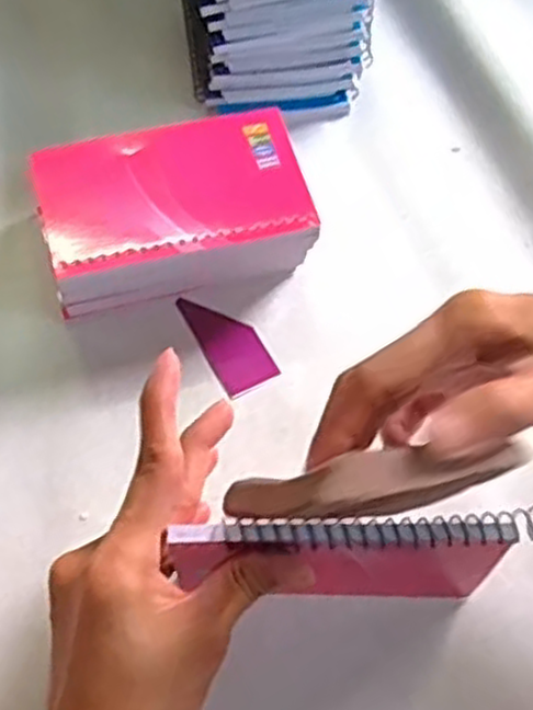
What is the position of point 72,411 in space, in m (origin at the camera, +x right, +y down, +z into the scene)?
(-0.101, 0.030, 0.434)

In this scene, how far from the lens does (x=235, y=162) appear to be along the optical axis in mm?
442

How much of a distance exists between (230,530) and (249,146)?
220 millimetres

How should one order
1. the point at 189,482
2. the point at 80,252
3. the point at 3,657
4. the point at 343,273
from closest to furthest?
the point at 189,482
the point at 3,657
the point at 80,252
the point at 343,273

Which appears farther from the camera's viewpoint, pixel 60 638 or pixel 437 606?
pixel 437 606

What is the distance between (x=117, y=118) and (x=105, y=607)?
354 millimetres

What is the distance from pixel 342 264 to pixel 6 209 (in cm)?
20.2

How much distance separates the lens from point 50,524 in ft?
1.308

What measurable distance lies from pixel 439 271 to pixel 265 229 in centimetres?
12.0

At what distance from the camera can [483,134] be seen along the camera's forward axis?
0.528 meters

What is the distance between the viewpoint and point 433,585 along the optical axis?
1.278 ft

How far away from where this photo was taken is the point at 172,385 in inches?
12.44

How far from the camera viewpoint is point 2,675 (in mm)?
362

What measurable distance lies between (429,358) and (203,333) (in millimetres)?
177

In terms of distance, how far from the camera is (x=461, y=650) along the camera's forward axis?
0.369 metres

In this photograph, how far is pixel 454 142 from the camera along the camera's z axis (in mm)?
531

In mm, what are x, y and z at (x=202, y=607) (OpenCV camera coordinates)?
(-23, 92, 300)

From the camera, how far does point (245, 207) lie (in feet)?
1.404

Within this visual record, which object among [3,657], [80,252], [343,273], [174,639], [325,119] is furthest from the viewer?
[325,119]

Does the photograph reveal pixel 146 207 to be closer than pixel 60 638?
No

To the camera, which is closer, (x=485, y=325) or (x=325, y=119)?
(x=485, y=325)

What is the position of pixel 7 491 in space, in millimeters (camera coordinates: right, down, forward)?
(-128, 68, 409)

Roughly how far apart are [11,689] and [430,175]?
37.2 cm
